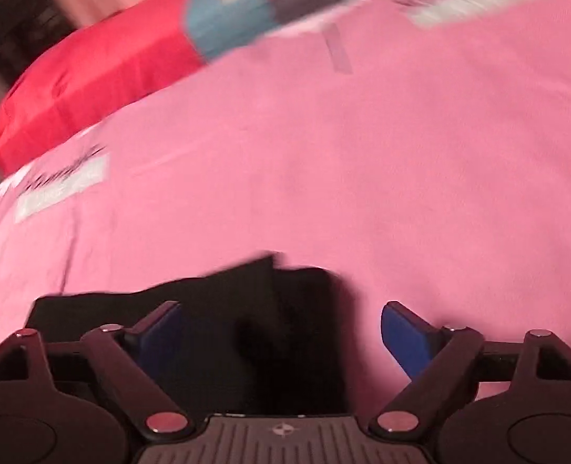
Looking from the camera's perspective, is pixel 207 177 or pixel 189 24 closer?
pixel 207 177

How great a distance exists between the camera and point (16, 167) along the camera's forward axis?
0.991m

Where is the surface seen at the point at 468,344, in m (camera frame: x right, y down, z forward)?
(0.043, 0.027, 0.084)

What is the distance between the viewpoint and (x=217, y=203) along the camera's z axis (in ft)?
1.062

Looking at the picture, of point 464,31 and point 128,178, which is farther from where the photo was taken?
point 128,178

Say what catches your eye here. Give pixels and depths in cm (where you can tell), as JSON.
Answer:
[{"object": "pants", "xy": [273, 333]}, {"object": "red cover", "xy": [100, 76], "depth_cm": 85.1}]

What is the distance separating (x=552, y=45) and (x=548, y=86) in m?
0.058

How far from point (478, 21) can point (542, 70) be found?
0.318ft

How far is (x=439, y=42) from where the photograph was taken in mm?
313

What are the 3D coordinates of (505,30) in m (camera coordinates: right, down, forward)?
(0.204, -0.183, 0.284)

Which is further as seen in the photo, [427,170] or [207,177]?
[207,177]

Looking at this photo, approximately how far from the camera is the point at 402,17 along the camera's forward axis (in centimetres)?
35.8

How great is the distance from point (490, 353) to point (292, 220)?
20.4 cm

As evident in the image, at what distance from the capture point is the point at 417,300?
0.660ft

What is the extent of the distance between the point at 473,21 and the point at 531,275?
267mm

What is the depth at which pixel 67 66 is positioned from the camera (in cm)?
100.5

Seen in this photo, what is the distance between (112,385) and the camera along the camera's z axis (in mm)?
68

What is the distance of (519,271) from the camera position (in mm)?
181
